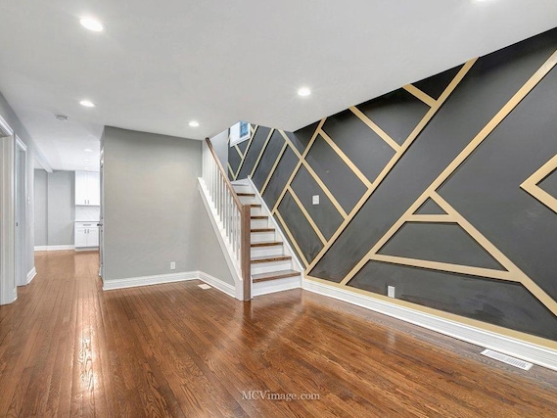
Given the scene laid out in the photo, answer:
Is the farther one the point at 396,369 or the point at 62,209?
the point at 62,209

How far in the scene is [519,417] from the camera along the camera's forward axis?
155 centimetres

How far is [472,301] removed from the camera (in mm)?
2467

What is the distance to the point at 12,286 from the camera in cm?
364

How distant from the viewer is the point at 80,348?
2383 mm

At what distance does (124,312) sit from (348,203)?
2.99 metres

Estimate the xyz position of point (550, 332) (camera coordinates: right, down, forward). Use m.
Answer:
(2.00, 0.90, 2.05)

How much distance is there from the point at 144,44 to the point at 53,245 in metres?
9.33

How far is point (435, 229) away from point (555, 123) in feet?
3.90

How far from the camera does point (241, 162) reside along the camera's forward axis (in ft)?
20.4

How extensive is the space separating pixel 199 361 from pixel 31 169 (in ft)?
17.1

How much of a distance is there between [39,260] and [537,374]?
9175 mm

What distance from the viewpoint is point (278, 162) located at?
4.97 meters

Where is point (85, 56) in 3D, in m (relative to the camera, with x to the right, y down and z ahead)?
(-1.63, -1.29, 2.40)

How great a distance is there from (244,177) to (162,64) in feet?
11.8

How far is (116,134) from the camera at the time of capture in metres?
4.38

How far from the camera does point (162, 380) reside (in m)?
1.92

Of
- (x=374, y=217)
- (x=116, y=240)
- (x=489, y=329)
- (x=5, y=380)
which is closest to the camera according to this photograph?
(x=5, y=380)

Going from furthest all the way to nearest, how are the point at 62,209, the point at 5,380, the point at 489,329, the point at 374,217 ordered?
1. the point at 62,209
2. the point at 374,217
3. the point at 489,329
4. the point at 5,380

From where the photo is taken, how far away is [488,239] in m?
2.37

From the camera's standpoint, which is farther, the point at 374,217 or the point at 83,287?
the point at 83,287

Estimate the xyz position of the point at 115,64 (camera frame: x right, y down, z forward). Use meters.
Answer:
(-1.45, -1.29, 2.52)
